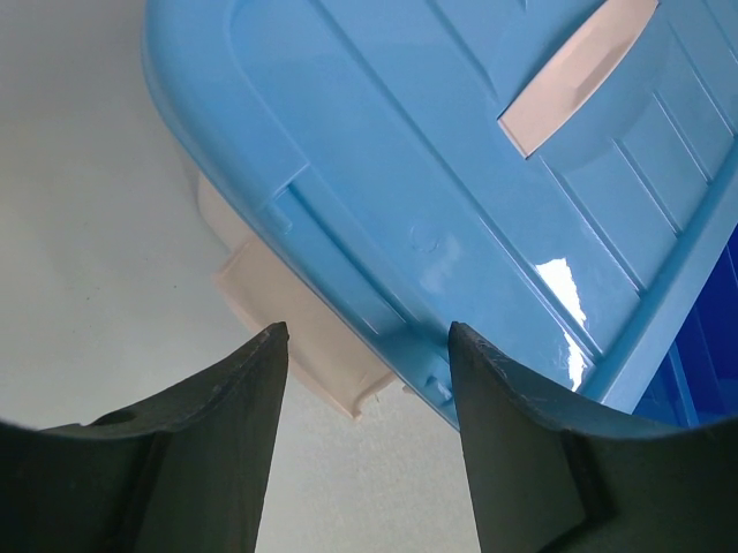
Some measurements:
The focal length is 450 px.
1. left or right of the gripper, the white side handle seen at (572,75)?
Right.
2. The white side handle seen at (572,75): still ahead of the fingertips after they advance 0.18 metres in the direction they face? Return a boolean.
False
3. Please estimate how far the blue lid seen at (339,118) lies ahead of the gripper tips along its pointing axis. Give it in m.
0.055 metres.
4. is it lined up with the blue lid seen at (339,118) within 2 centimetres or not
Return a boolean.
False
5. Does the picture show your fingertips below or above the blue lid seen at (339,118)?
Below.
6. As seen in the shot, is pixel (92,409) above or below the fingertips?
Below.
